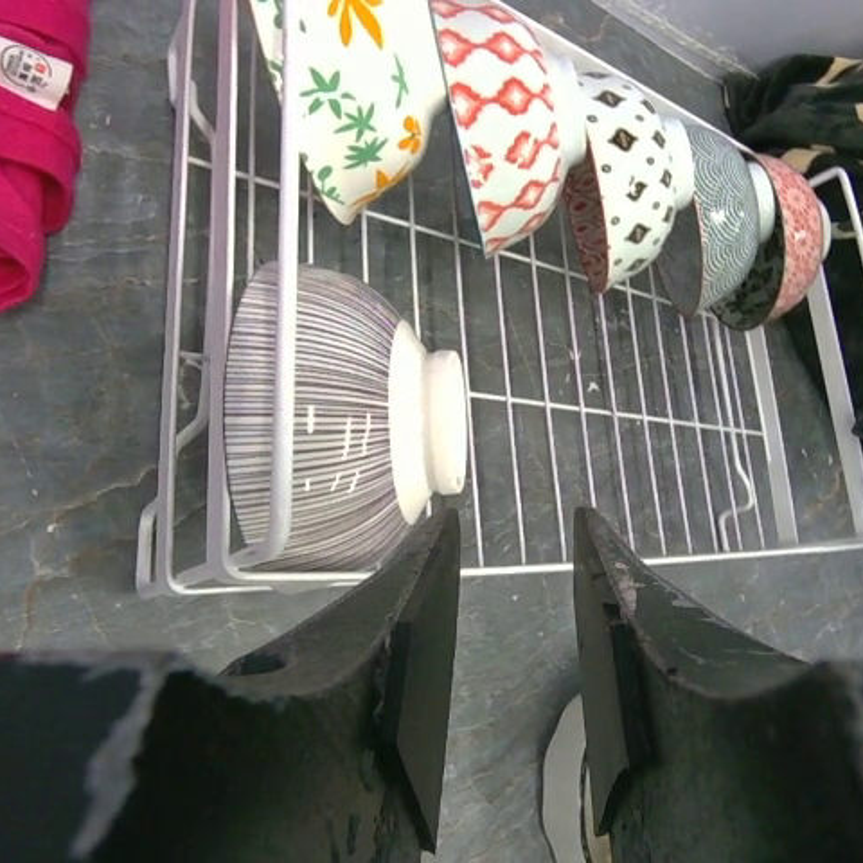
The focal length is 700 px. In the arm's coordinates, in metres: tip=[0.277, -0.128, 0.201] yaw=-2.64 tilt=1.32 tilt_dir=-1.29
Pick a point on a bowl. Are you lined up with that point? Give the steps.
Bowl: pixel (367, 94)
Going straight down, the gripper lands at: (227, 607)
Gap right in the picture ≈ -0.012 m, ignoring height (the point only appears right of the landing spot because of the viewpoint)
Gap up in the picture ≈ 0.167 m
Picture right, in the arm's axes = (cos(yaw), sin(yaw)) = (cos(-2.64), sin(-2.64)) = (-0.877, -0.481)
Picture up, in the arm's axes = (-sin(yaw), cos(yaw)) = (0.481, -0.877)
Move = gap right · picture right + gap up · picture up = -0.012 · (-0.877, -0.481) + 0.167 · (0.481, -0.877) = (0.091, -0.141) m
New position = tip + move = (0.277, -0.128) + (0.091, -0.141) = (0.368, -0.269) m
Distance to move = √(0.091² + (-0.141)²) = 0.168 m
Lined up (within 0.02 m)? 0.168 ≥ 0.02, so no
